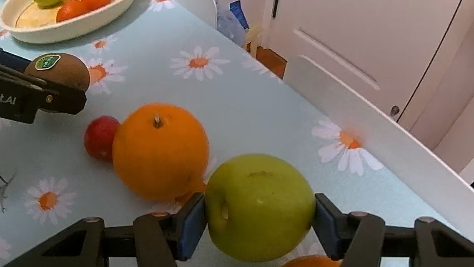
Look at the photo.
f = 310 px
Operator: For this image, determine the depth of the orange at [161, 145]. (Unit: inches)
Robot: 6.5
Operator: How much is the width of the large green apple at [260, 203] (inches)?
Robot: 1.8
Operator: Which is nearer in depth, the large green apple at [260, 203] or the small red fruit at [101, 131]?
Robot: large green apple
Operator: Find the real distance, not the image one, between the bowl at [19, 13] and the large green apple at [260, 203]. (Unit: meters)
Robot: 0.420
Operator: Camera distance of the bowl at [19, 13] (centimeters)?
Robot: 31.1
